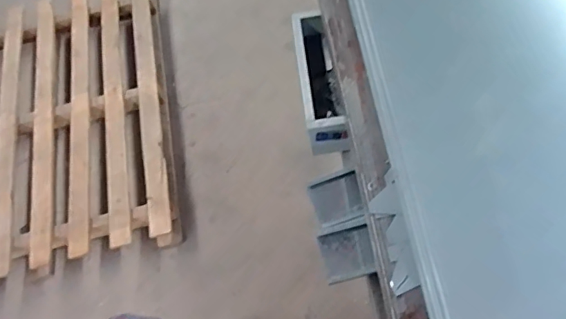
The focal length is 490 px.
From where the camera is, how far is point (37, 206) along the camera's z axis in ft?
6.035

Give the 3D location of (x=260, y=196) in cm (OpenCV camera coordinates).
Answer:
(-8.1, 13.8, 180.2)

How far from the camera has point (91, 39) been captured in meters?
2.189

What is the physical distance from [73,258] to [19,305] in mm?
238

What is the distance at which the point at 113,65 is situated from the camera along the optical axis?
2.115 meters

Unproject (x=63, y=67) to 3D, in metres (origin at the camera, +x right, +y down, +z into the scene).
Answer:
(-0.950, -0.397, 2.187)

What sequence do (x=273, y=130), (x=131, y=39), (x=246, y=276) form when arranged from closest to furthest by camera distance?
1. (x=246, y=276)
2. (x=273, y=130)
3. (x=131, y=39)

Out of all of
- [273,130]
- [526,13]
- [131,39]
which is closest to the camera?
[526,13]

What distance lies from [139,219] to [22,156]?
61.3 centimetres

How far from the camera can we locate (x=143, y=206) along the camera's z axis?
177.2 centimetres

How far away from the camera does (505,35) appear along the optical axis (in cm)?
73.0

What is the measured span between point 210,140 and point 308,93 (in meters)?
1.003

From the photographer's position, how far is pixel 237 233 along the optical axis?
1.771 metres

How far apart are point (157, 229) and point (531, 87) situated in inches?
52.24

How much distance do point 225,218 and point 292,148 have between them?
0.357 m

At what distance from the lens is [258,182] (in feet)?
5.997

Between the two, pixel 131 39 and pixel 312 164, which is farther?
pixel 131 39

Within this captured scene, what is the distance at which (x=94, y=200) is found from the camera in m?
1.801

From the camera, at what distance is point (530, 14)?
742 millimetres

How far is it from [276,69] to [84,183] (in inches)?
34.92

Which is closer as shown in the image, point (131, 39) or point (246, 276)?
point (246, 276)

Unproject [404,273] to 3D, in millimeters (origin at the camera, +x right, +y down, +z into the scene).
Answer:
(181, 169, 711)

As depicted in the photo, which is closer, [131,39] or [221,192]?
[221,192]
